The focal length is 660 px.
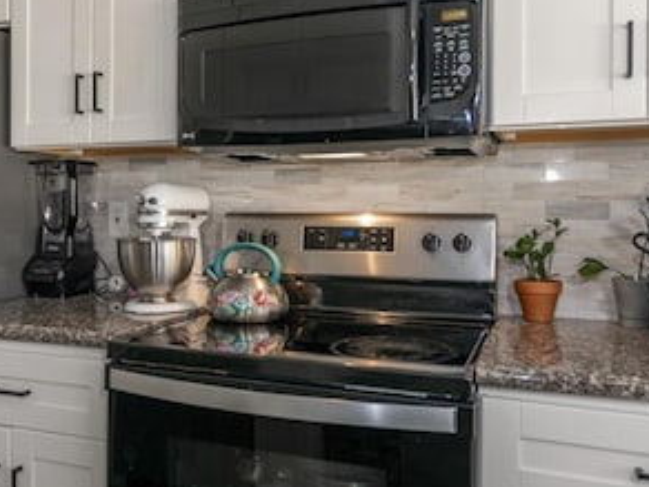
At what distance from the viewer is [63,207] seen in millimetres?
2145

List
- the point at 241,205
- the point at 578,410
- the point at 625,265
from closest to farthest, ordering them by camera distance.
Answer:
1. the point at 578,410
2. the point at 625,265
3. the point at 241,205

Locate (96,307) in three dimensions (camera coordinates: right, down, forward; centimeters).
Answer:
(-68, 19, 193)

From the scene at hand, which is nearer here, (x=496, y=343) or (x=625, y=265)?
(x=496, y=343)

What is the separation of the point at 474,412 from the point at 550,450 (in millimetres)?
159

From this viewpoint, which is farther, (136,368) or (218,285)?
(218,285)

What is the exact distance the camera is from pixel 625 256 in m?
1.81

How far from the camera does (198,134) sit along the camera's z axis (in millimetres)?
1731

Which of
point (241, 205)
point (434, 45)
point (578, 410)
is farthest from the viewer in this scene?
point (241, 205)

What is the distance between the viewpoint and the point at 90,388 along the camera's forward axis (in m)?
1.57

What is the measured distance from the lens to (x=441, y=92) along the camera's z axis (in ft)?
4.98

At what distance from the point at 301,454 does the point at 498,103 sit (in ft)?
2.98

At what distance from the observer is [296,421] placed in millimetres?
1326

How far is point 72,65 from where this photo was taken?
1955 mm

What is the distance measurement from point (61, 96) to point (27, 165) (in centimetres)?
30

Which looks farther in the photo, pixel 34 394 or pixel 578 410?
pixel 34 394

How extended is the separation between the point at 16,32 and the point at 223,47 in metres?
0.81

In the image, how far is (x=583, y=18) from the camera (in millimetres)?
1520

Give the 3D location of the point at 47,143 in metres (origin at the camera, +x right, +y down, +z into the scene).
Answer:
(-0.87, -0.31, 1.99)

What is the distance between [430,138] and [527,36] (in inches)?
13.0

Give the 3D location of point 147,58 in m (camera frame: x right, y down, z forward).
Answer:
(-0.52, -0.54, 1.86)

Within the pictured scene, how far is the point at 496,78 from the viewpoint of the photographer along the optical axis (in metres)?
1.58

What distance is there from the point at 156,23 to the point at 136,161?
577 mm
